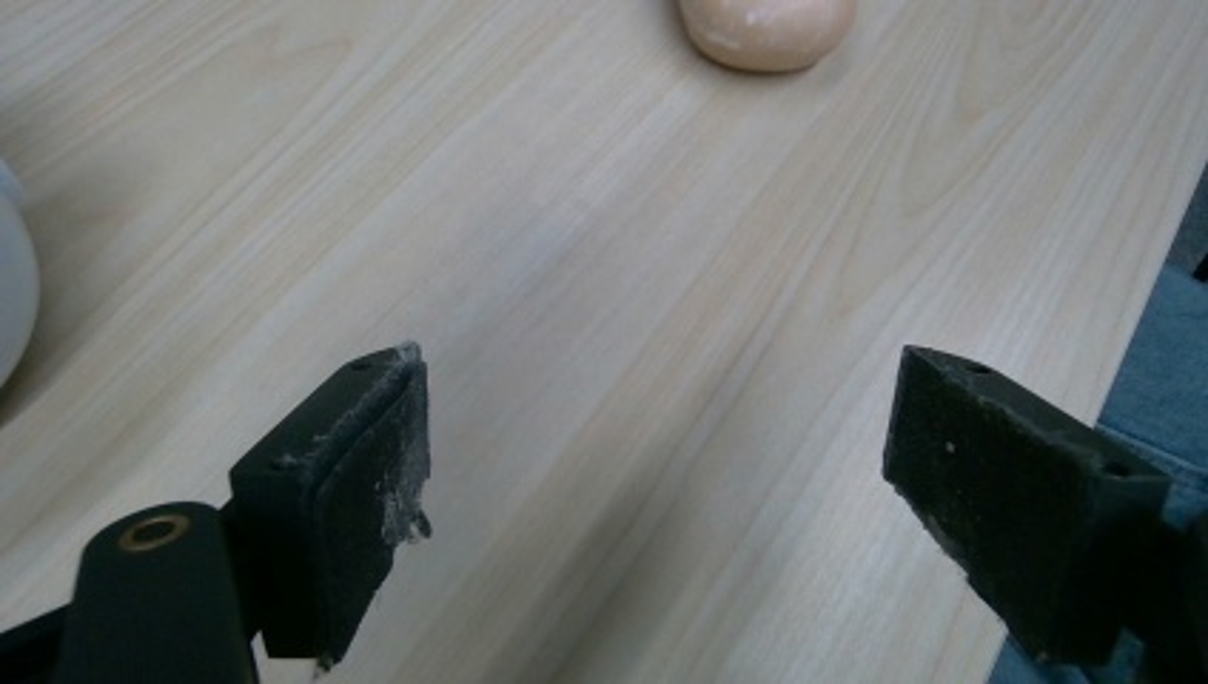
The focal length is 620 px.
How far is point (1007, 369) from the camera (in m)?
0.16
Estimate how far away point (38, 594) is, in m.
0.13
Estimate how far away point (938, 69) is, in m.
0.20
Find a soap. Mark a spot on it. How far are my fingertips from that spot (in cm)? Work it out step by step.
Where the fingertips would meet: pixel (656, 383), depth ≈ 11.4 cm
Soap: pixel (753, 35), depth ≈ 17.8 cm
Forward = object depth − fingertip depth = 17.8 − 11.4 = 6.4 cm
Right of the fingertips ≈ 3.4 cm
Down from the fingertips ≈ -9.6 cm
Total distance = √(forward² + right² + down²) = √(6.4² + 3.4² + (-9.6)²) = 12.0 cm
